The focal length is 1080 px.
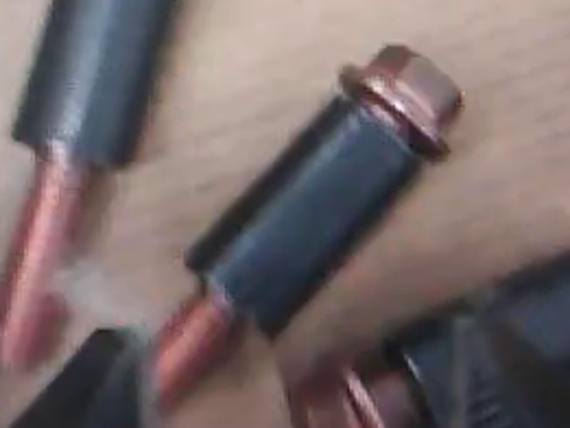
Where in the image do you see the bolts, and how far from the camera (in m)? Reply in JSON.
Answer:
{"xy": [40, 263], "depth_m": 0.148}

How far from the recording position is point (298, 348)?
0.161 m

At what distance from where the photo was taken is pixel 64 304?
155 mm

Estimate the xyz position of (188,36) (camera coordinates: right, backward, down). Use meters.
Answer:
(-0.014, -0.158, -0.026)

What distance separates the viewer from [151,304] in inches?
6.21

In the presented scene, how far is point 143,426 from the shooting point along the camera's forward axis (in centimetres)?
10.9

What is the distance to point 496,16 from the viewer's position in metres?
0.165

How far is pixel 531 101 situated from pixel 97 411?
0.095 meters

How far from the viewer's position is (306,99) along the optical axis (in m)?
0.160

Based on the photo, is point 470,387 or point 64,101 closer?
point 470,387

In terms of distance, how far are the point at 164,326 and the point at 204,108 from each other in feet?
0.105

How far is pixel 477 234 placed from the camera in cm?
16.5

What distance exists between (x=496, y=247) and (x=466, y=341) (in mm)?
56

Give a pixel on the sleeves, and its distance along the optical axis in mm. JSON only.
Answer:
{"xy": [105, 38], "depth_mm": 145}

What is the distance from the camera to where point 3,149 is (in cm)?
15.6

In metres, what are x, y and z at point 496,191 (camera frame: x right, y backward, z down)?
(0.032, -0.165, -0.004)
